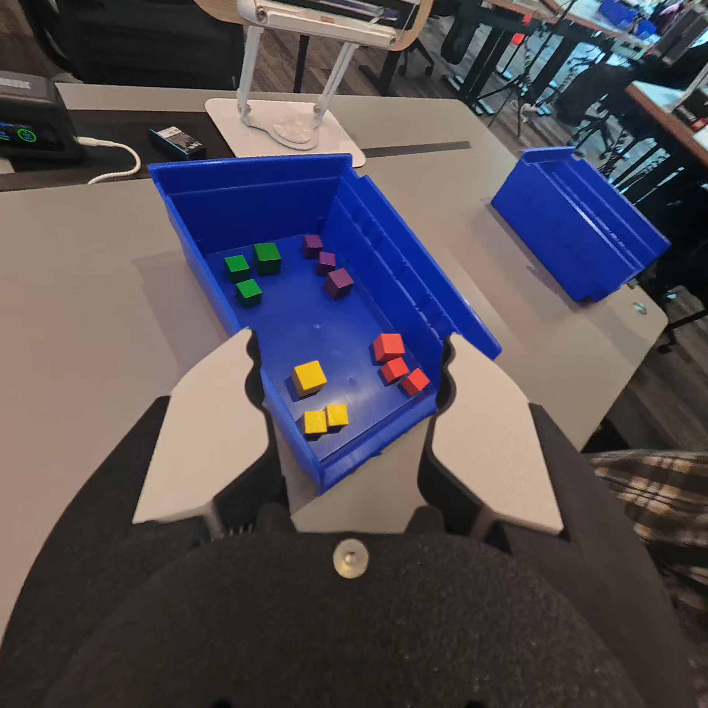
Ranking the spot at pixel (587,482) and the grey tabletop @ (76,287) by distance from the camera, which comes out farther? grey tabletop @ (76,287)
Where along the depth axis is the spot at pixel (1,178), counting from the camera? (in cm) 29.9
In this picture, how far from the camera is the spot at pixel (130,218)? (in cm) 32.9
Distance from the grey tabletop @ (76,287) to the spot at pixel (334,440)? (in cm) 28.4
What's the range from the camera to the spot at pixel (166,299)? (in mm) 304
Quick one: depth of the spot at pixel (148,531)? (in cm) 5.6
